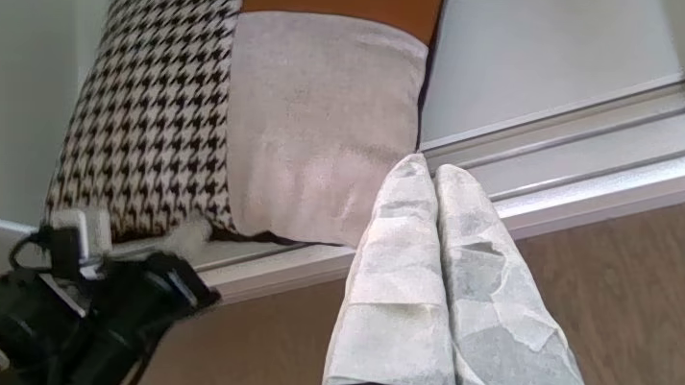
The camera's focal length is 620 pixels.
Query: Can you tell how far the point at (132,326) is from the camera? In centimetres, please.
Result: 50.0 cm.
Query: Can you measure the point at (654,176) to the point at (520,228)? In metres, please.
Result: 0.143 m.
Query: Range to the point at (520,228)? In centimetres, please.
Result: 65.2 cm.
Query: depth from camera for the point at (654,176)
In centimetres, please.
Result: 58.0 cm.
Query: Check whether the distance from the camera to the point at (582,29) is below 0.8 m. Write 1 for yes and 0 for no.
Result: 1
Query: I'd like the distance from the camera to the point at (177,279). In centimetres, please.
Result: 53.1 cm.
